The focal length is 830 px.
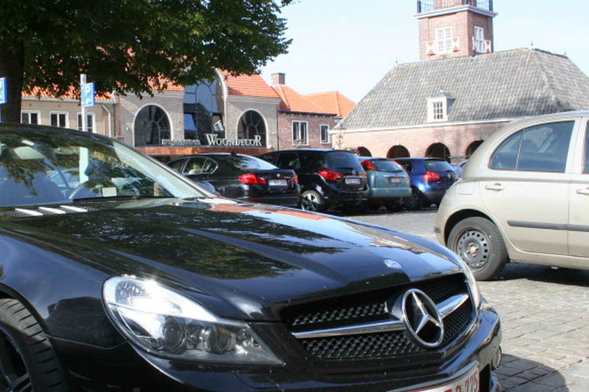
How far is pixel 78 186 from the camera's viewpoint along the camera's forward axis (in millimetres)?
3909

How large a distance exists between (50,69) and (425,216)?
9637 millimetres

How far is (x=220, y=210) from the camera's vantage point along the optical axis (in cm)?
384

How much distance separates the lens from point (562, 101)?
2074 inches

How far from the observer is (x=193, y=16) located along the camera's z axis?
1685 centimetres

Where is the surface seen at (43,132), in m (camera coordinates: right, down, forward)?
(-1.33, -0.34, 4.31)

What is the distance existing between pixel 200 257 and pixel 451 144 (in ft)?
181

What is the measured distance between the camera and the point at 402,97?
60.6 m

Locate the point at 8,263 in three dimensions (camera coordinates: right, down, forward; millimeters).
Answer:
(-1036, 246, 2919)

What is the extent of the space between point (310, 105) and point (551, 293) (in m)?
61.6

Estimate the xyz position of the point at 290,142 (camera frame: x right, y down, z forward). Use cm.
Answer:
(-36, -408, 6373)

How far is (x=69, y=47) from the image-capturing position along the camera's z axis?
17118mm

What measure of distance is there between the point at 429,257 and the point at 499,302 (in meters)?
3.98

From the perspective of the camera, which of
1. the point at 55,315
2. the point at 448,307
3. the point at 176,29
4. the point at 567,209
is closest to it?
the point at 55,315

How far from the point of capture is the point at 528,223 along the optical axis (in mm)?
7741

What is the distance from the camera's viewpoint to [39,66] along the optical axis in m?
18.8

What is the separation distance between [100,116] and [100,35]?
1386 inches

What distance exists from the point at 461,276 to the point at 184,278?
1277 millimetres

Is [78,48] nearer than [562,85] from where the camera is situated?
Yes

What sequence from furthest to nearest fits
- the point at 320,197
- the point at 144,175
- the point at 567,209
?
the point at 320,197, the point at 567,209, the point at 144,175

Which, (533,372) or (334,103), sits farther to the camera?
(334,103)

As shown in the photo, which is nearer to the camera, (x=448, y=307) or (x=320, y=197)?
(x=448, y=307)

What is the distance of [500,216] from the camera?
796cm
